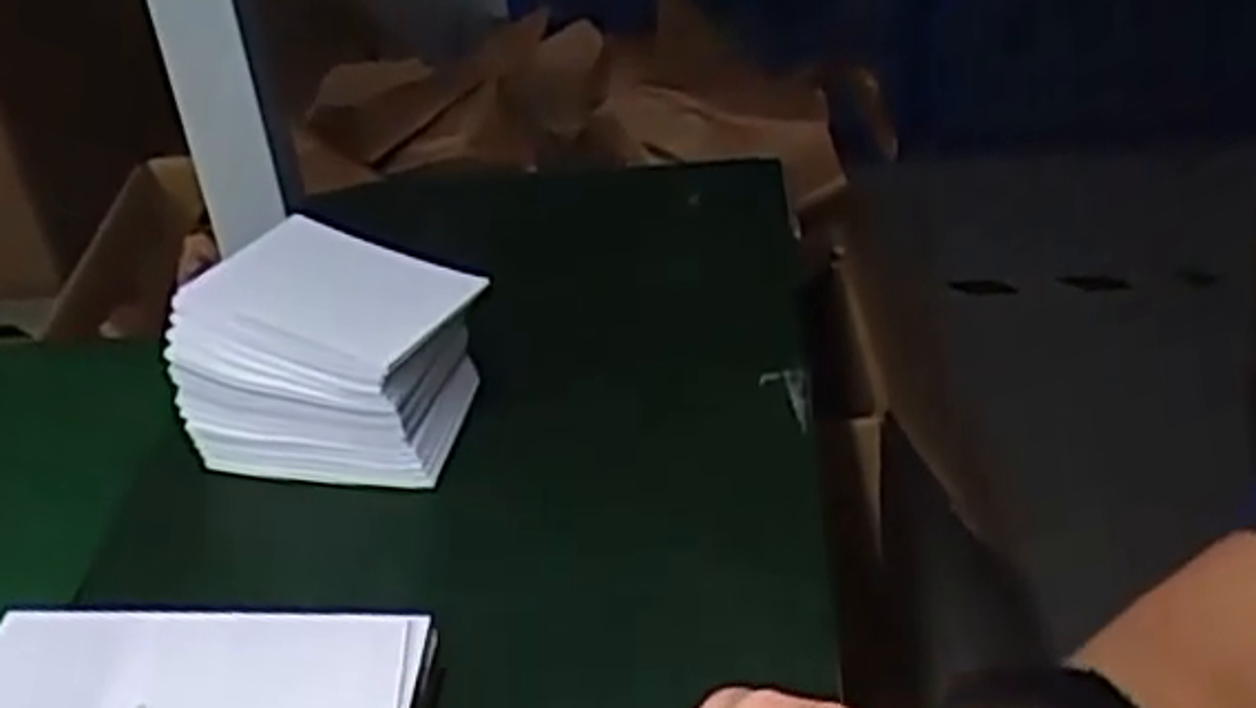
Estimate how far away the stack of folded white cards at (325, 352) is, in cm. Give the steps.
Endpoints: (163, 356), (470, 356)
Physical size ≈ 13.6 cm
Apparent size = 470 - 163 = 307 px
Focal length ≈ 1340 px
Distance from the camera = focal length * physical size / apparent size = 1340 * 13.6 / 307 = 59.4 cm
